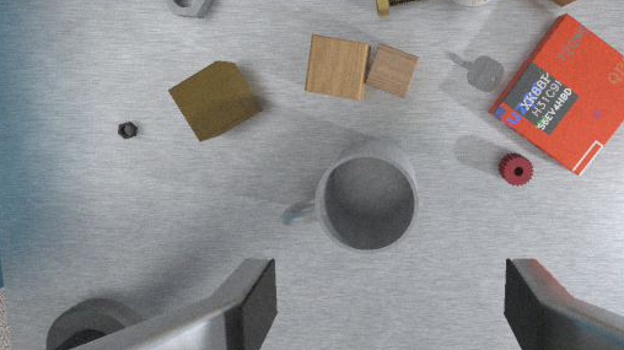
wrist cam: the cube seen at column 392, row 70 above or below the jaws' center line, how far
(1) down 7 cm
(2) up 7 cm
2

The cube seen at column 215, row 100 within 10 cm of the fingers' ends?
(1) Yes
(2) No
2

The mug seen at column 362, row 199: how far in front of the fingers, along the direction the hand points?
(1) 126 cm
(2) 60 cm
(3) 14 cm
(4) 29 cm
4

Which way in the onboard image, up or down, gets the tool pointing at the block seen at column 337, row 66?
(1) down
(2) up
2

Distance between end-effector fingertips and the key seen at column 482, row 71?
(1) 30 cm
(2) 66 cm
1

